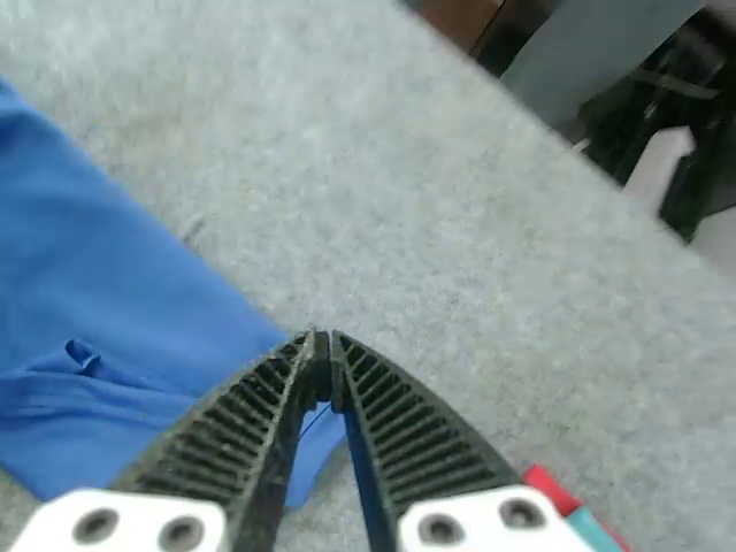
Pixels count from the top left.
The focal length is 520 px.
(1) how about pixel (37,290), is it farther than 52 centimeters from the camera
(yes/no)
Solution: no
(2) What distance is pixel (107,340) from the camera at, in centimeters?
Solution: ~26.4 centimeters
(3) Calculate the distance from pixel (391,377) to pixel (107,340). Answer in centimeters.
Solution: ~20.2 centimeters
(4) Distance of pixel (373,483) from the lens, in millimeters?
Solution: ~89 millimeters
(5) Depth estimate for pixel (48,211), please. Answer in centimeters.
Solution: ~27.1 centimeters
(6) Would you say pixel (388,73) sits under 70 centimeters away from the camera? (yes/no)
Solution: yes
